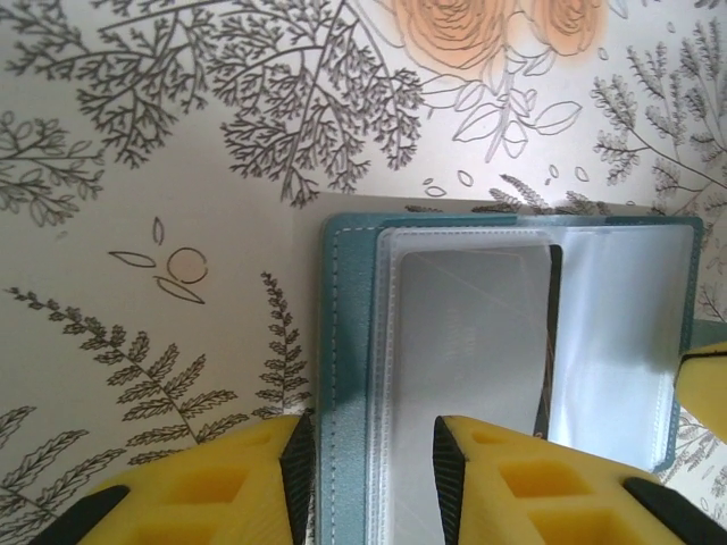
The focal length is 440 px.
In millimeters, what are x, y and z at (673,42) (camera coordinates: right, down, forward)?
(106, -80, 152)

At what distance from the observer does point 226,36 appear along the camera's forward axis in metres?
0.08

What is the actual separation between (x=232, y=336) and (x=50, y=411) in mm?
34

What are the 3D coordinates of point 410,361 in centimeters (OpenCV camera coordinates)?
(1.1, 2.2, 11.2)

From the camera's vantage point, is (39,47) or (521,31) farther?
(521,31)

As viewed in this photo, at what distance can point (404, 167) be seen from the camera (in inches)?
4.24

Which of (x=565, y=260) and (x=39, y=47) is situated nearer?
(x=39, y=47)

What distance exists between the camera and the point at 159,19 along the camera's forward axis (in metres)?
0.08

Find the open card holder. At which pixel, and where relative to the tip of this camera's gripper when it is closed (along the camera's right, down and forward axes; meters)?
[344, 340], offset (-0.007, -0.019, 0.009)

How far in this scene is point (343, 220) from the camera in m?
0.10

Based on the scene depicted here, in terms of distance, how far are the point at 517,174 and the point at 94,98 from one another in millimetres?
103

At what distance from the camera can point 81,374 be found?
81 mm

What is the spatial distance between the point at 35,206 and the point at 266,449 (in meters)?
0.06

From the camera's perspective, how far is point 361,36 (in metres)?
0.10

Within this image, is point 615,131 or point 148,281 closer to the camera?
point 148,281

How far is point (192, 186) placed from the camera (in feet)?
0.28

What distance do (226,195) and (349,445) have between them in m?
0.07

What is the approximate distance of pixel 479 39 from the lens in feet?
0.37
